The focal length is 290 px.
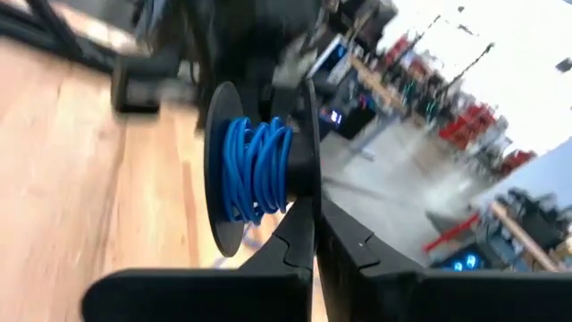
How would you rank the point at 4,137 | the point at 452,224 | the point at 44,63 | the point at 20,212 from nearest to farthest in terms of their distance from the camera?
the point at 20,212
the point at 4,137
the point at 44,63
the point at 452,224

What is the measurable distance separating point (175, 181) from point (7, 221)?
0.637ft

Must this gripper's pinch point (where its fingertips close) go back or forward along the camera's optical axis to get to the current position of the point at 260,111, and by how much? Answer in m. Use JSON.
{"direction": "forward", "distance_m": 0.115}

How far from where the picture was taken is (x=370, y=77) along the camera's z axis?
124.78 inches

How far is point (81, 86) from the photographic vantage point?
45.5cm

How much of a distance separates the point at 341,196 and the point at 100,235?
2.32 meters

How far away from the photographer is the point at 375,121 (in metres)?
3.54

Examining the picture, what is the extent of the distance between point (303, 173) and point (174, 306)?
0.08m

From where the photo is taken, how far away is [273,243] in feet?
0.22

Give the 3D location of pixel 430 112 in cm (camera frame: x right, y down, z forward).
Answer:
(179.6, -56.3, 353.7)

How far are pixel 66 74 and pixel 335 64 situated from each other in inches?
84.97

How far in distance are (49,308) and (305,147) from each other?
29.4 centimetres

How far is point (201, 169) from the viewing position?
49.2cm

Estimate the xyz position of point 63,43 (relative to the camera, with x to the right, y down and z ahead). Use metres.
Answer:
(-0.361, -0.186, 0.463)

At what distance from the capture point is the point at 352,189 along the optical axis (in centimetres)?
274.9

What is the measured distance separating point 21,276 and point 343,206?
230.7 centimetres

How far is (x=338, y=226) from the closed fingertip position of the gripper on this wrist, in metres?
0.03

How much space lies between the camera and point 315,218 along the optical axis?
82 millimetres

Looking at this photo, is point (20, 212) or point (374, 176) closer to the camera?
point (20, 212)

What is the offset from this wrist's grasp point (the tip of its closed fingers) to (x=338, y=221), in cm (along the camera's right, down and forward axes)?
(0.4, -0.1, -3.0)

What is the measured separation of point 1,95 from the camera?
14.34 inches

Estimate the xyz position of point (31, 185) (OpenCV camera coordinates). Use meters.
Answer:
(-0.279, 0.031, 0.314)

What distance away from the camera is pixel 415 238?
9.314 ft

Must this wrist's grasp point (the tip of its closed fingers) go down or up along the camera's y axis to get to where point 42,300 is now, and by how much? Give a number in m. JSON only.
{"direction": "down", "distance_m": 0.110}

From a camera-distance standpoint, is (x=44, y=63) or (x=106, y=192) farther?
(x=44, y=63)

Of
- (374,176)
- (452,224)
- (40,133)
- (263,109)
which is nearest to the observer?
(263,109)

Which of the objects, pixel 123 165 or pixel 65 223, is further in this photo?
pixel 123 165
